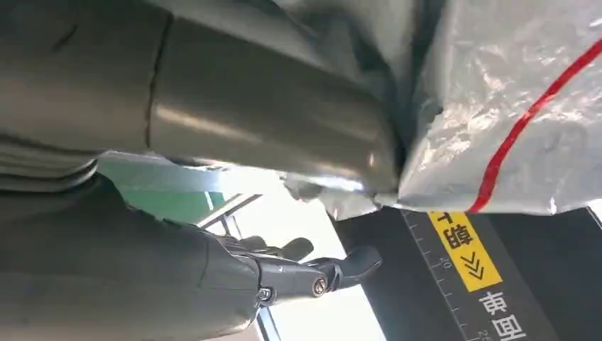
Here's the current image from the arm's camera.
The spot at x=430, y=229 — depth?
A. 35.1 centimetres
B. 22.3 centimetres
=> B
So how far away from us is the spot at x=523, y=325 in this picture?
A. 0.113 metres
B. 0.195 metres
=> B
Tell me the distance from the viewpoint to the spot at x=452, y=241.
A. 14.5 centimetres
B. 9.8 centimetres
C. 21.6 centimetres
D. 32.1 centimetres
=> C
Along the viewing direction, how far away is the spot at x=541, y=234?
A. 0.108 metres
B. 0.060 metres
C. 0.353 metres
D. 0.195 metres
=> D
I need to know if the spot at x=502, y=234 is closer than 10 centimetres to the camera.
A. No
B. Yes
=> A
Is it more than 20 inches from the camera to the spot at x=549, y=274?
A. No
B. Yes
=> A
